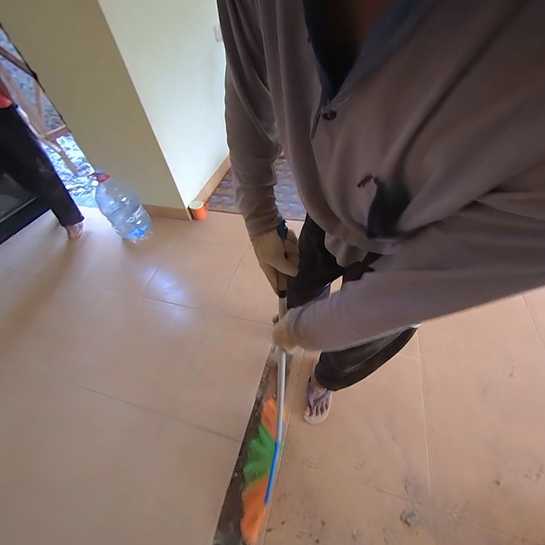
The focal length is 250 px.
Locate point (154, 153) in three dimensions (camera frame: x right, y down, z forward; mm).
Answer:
(-852, -862, 1780)

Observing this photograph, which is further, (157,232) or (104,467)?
(157,232)

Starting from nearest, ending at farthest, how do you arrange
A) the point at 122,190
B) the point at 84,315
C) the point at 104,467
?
the point at 104,467 → the point at 84,315 → the point at 122,190

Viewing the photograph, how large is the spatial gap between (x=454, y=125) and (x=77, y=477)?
1.291 m

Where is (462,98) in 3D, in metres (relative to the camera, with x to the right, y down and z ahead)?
(0.098, -0.090, 0.127)

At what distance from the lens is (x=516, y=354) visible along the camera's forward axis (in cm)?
102.8

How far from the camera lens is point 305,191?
0.343 metres

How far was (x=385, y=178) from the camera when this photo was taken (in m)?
0.198

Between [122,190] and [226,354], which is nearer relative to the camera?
[226,354]

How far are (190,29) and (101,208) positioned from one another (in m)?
1.282

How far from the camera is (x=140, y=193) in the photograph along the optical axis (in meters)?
1.660

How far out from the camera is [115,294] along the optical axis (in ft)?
4.902

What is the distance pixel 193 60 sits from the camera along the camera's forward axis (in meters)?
1.649

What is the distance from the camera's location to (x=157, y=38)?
1351mm

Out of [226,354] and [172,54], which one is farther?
[172,54]

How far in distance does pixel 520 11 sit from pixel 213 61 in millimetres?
2310

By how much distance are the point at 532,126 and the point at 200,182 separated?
6.446 ft

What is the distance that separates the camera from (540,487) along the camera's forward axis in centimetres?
79.2

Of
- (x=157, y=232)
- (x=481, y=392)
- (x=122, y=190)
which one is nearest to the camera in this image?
(x=481, y=392)

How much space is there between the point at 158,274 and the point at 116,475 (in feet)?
3.285

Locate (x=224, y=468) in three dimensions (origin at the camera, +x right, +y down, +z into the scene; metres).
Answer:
(-0.177, 0.728, 0.912)

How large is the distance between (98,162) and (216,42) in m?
1.263

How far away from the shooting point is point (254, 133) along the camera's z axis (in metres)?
0.381
